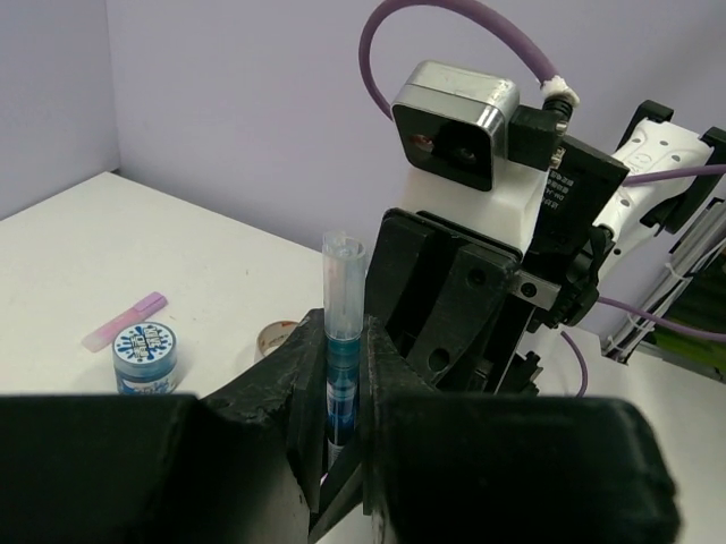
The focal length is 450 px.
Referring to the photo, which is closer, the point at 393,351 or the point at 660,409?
the point at 393,351

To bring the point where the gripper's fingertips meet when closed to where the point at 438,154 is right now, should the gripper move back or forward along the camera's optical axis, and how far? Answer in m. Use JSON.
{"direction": "forward", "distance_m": 0.023}

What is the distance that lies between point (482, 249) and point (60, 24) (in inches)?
30.23

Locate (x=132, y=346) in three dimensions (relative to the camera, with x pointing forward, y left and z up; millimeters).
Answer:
(472, 247, -75)

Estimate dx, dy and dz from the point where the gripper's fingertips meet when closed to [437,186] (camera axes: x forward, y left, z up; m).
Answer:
(0.037, -0.037, 0.054)

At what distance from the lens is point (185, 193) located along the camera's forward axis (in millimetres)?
872

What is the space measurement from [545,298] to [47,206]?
2.659 feet

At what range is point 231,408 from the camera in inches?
2.85

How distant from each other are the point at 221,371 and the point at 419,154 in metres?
0.462

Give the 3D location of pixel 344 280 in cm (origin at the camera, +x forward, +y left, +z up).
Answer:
(11.3, 0.5, -0.1)

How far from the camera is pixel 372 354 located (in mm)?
105

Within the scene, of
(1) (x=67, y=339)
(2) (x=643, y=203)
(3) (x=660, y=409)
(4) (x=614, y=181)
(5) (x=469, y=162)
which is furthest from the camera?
(3) (x=660, y=409)

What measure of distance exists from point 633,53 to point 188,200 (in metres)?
0.771

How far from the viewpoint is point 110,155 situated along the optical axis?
842 millimetres

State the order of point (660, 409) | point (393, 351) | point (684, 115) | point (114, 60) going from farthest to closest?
point (114, 60) > point (660, 409) > point (684, 115) > point (393, 351)

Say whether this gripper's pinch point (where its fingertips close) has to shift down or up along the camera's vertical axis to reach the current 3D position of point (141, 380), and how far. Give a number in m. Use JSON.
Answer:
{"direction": "down", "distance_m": 0.094}

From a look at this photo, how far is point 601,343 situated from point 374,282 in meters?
0.767

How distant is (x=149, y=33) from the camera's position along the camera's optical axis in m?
0.716

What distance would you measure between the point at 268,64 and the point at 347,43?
0.134m

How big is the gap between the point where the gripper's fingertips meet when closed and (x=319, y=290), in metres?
0.581

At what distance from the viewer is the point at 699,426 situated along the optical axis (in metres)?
0.698

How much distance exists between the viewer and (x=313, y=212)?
2.686ft

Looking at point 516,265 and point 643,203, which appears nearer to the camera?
point 516,265

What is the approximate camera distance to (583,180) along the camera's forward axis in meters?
0.219

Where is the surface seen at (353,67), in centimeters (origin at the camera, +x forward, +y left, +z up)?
(66.4, 1.5, 31.3)

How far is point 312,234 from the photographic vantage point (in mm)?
844

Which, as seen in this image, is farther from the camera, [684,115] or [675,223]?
[684,115]
